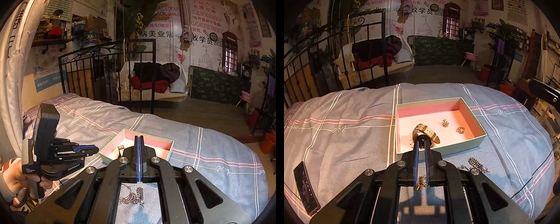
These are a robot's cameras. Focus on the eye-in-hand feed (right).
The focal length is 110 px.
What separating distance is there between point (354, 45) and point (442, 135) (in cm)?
165.7

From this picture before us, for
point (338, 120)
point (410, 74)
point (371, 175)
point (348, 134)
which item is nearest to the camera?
point (371, 175)

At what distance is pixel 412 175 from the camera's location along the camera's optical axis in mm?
69

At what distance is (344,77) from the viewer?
1024 mm

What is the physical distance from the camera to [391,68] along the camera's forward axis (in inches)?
48.62

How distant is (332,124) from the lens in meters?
0.28

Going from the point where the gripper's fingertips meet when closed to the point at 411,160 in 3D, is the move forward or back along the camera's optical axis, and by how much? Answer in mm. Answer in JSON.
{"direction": "back", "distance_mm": 45}

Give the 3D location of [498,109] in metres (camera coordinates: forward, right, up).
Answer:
(0.352, 0.312, 0.025)

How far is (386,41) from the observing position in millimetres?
1286

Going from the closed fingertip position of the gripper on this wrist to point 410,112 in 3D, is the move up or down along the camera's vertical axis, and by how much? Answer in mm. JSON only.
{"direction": "up", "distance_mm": 44}

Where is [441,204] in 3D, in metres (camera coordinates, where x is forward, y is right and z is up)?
(0.141, 0.035, -0.162)

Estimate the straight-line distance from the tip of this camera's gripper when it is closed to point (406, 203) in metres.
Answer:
0.13

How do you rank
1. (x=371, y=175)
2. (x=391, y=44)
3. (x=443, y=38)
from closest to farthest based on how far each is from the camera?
(x=371, y=175) → (x=391, y=44) → (x=443, y=38)

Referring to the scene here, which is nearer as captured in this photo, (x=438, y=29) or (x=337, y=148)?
(x=337, y=148)

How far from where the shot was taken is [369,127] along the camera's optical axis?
0.28 metres

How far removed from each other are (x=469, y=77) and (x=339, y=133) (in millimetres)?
2306

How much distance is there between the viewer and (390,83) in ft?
5.15

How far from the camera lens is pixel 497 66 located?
5.445 ft

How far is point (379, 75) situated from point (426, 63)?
56.35 inches

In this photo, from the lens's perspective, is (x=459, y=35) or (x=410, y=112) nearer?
(x=410, y=112)

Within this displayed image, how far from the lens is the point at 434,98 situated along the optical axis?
38.7 cm

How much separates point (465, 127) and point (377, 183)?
0.27 meters

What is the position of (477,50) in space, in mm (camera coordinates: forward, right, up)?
(2404, 1641, 1951)

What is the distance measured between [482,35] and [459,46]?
90.4cm

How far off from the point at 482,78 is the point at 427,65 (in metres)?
1.28

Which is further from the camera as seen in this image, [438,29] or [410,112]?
[438,29]

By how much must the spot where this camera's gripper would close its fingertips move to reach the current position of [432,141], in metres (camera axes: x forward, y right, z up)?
(0.083, 0.022, -0.018)
